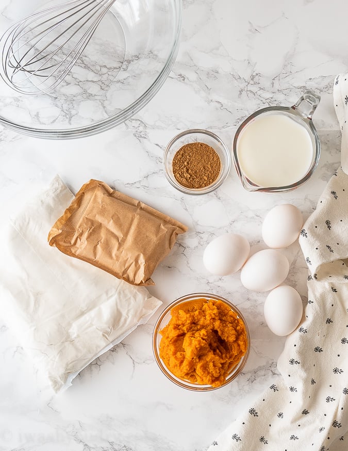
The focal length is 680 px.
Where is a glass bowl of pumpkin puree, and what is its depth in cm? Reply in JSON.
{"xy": [201, 342], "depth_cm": 73.5}
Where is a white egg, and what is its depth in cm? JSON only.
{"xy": [283, 310], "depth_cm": 76.2}
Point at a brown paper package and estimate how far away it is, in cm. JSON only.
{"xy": [115, 233], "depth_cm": 78.9}
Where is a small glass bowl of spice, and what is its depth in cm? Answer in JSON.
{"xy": [196, 161], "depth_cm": 79.7}
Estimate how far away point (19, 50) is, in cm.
72.3
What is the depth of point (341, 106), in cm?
79.1
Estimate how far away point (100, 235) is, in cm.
79.0
